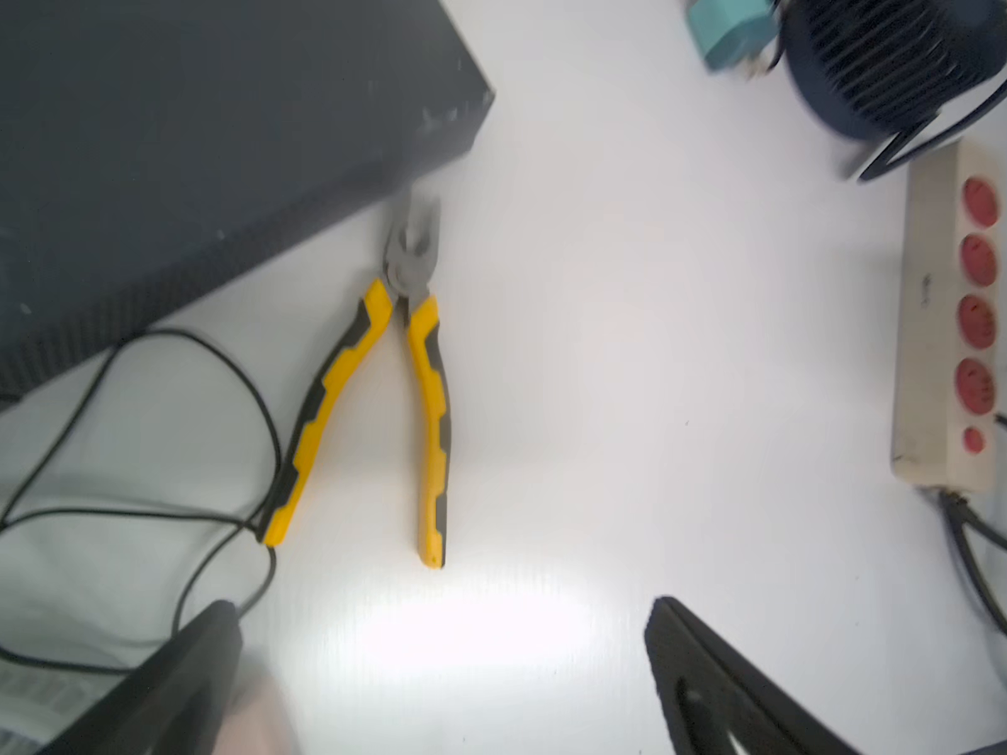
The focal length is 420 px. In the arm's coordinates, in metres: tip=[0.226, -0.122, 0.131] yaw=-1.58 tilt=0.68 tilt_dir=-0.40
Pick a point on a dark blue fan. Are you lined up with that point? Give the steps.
Dark blue fan: at (884, 66)
Going straight down, the gripper lands at: (370, 522)
Gap right in the picture: about 0.332 m
Gap up in the picture: about 0.270 m
Picture right, in the arm's axes = (cos(yaw), sin(yaw)) = (cos(-1.58), sin(-1.58)) = (-0.009, -1.000)
Picture up, in the arm's axes = (-sin(yaw), cos(yaw)) = (1.000, -0.009)
Move = gap right * picture right + gap up * picture up = 0.332 * (-0.009, -1.000) + 0.270 * (1.000, -0.009) = (0.267, -0.334) m
Target = tip + move = (0.226, -0.122) + (0.267, -0.334) = (0.493, -0.456) m
Distance to move = sqrt(0.267^2 + (-0.334)^2) = 0.428 m
Lined up (within 0.02 m)? 0.428 >= 0.02, so no
